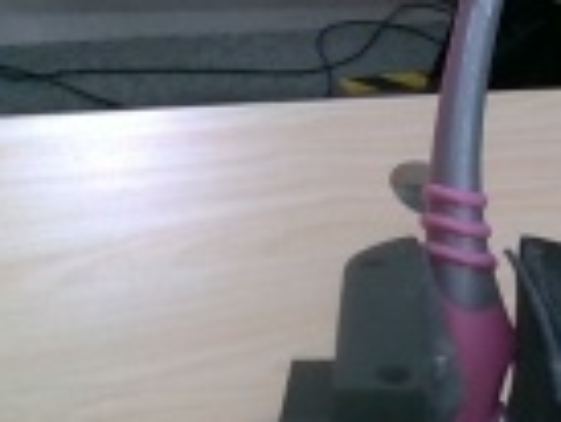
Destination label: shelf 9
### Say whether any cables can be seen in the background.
Yes, dark cables are visible.

### Hey, which is nearer the camera, point 178,374 or point 423,75?
Point 178,374.

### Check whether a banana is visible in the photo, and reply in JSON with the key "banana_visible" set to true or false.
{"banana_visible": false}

### Can you tell how far point 149,305 is from the camera?
I'd estimate 38.4 cm.

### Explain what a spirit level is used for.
A spirit level is used to check whether a surface is perfectly horizontal or vertical.

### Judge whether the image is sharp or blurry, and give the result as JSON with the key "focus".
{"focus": "blurry"}

### Point 362,129 is how far from the camera?
Around 51.8 cm.

### How far away from the viewer does the handle seen at 460,321 sit?
Roughly 9.4 cm from the viewpoint.

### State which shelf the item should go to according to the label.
The item should go to shelf 9.

